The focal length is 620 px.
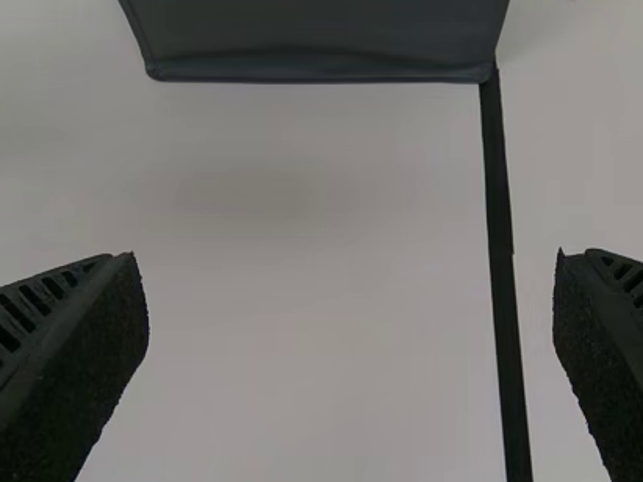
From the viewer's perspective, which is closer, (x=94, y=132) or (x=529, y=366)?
(x=529, y=366)

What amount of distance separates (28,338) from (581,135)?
19.38 inches

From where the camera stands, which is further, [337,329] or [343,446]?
[337,329]

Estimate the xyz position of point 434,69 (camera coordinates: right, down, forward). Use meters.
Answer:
(0.097, -0.147, 0.517)

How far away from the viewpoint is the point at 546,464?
395 mm

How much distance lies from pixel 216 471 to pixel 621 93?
1.464 feet

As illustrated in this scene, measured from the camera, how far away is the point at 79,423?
9.5 centimetres

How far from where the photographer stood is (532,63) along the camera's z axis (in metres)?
0.530

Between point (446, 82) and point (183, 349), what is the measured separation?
306 millimetres

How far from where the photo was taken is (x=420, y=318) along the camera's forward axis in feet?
1.451

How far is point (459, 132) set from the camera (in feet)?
1.656

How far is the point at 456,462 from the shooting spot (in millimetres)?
401

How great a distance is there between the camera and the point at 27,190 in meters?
0.504

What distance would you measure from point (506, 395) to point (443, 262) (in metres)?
0.107

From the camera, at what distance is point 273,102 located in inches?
20.75

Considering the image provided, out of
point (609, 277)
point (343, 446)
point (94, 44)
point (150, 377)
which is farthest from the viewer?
point (94, 44)

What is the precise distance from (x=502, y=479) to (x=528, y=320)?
0.112 metres

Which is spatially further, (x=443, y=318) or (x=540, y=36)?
(x=540, y=36)

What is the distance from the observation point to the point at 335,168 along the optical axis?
0.497 m

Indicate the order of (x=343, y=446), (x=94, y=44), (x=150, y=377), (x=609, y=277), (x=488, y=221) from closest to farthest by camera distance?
(x=609, y=277)
(x=343, y=446)
(x=150, y=377)
(x=488, y=221)
(x=94, y=44)

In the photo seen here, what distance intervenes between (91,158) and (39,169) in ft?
0.131

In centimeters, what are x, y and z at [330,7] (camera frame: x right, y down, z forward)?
(0.7, -17.2, 44.9)

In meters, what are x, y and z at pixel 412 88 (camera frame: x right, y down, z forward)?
(0.079, -0.132, 0.525)
